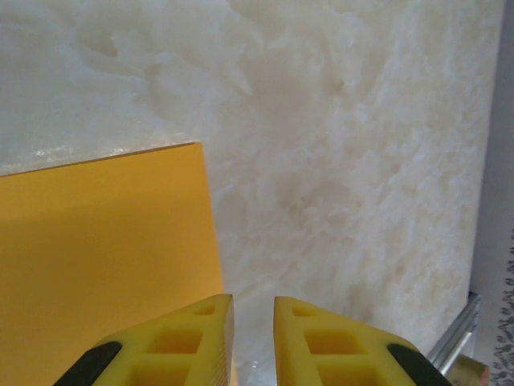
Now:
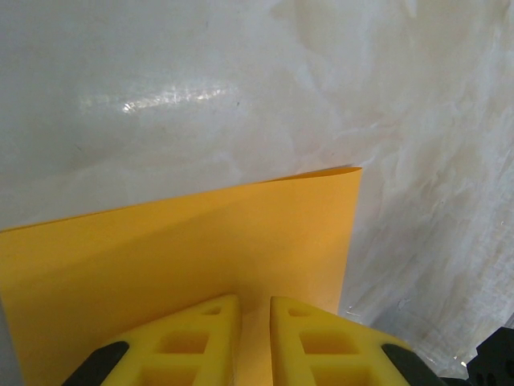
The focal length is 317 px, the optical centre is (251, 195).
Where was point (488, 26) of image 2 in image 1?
[326, 97]
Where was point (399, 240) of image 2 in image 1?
[273, 249]
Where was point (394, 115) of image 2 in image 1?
[246, 156]
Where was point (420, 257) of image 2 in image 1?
[301, 265]
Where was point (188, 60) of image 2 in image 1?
[76, 128]
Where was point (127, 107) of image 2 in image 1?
[37, 153]
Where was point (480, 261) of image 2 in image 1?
[379, 276]
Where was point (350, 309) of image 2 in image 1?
hidden
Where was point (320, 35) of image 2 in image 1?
[171, 110]
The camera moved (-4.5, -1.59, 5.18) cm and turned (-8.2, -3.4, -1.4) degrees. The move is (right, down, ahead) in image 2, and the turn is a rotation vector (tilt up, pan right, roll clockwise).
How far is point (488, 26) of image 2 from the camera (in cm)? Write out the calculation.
Same point in image 1: (326, 97)
Lens distortion: small
Without the rotation = (326, 97) rotated by (8.2, 3.4, 1.4) degrees = (354, 45)
Parallax in x = 354 - 488 = -134 px
Pixels from centre = 354 - 251 = 103 px
Depth = (focal length * move right - pixels from centre * move ahead) / parallax = (317 * (-4.5) - 103 * 5.18) / (-134) = (-1426.5 - 533.54) / (-134) = -1960.04 / (-134) = 14.6 cm
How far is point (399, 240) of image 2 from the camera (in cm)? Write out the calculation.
Same point in image 1: (273, 249)
Lens distortion: small
Without the rotation = (273, 249) rotated by (8.2, 3.4, 1.4) degrees = (291, 204)
Parallax in x = 291 - 399 = -108 px
Pixels from centre = 291 - 251 = 40 px
Depth = (focal length * move right - pixels from centre * move ahead) / parallax = (317 * (-4.5) - 40 * 5.18) / (-108) = (-1426.5 - 207.2) / (-108) = -1633.7 / (-108) = 15.1 cm
